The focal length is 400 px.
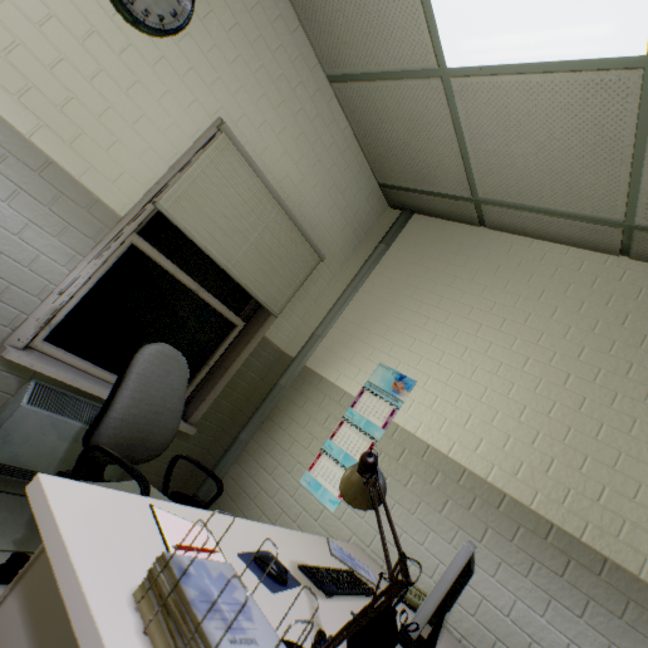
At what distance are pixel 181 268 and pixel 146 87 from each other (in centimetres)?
110

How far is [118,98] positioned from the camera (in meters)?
2.11

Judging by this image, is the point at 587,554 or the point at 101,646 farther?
the point at 587,554

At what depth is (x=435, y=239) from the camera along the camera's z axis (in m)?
3.33

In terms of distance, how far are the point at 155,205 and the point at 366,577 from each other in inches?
88.1

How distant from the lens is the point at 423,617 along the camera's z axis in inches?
54.3

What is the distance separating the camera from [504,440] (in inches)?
90.8

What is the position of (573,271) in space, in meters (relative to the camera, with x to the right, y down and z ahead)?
(1.70, -0.36, 2.60)

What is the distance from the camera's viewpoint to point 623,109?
5.76 ft

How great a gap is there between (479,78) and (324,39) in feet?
3.55

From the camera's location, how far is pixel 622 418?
2070 mm

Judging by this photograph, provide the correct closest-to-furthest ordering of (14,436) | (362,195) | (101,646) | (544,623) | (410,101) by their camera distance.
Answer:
(101,646) < (544,623) < (14,436) < (410,101) < (362,195)

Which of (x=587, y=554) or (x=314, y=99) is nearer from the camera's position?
(x=587, y=554)

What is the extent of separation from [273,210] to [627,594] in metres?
2.90

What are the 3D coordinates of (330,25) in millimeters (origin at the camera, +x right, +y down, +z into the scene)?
(50, -1844, 2429)

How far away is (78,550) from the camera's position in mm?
871

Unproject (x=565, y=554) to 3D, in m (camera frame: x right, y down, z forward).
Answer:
(1.19, 1.12, 1.92)

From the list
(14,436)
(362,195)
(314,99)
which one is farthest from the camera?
(362,195)

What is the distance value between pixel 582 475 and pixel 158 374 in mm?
2211

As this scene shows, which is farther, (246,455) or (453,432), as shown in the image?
(246,455)

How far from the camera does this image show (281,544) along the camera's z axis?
1.64 m

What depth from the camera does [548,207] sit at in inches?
99.9

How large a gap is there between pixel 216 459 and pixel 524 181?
118 inches
